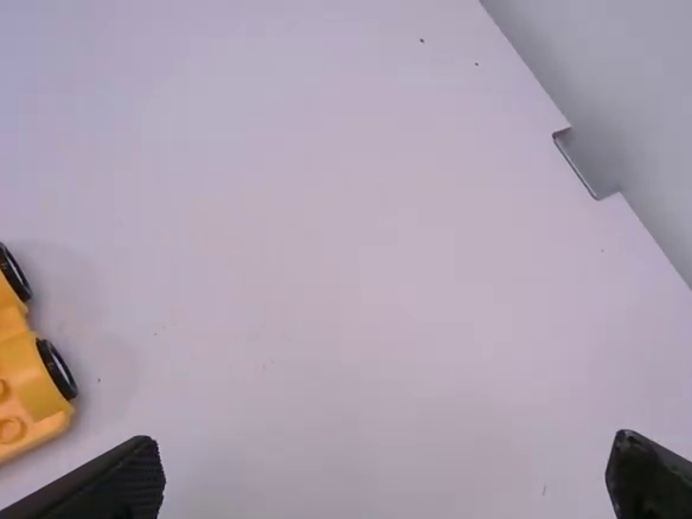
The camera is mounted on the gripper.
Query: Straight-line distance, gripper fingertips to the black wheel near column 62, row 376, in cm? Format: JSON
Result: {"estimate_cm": 15.4}
